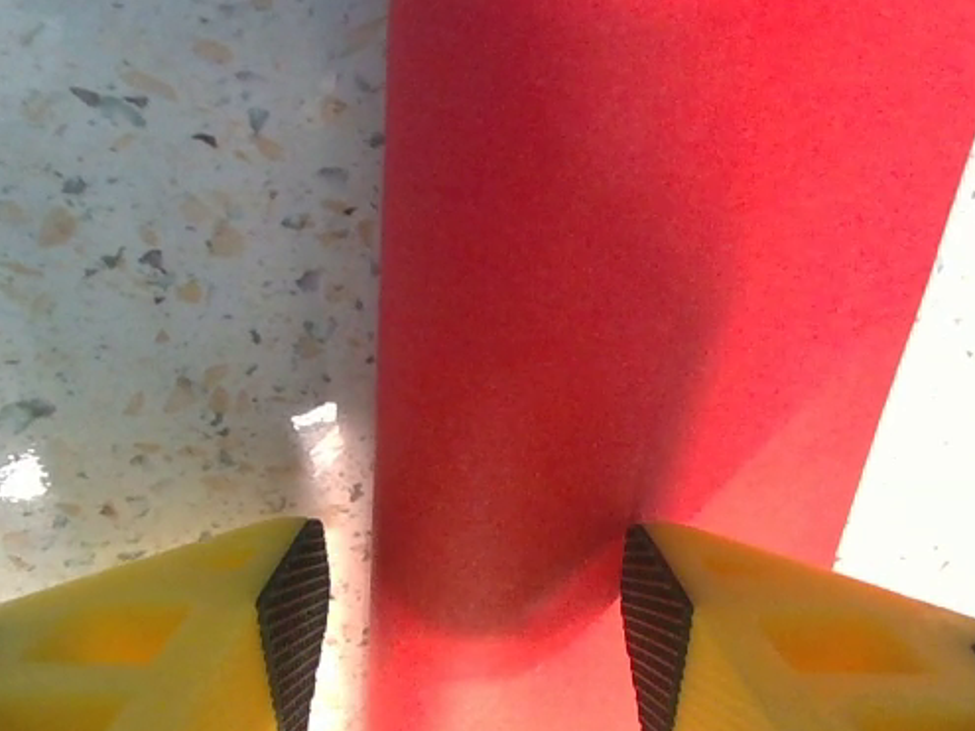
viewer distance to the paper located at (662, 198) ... 7.5 cm
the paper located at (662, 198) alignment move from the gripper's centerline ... right by 1.8 cm, then up by 4.5 cm
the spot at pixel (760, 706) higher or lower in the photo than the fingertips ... lower
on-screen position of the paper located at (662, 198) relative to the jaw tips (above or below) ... above
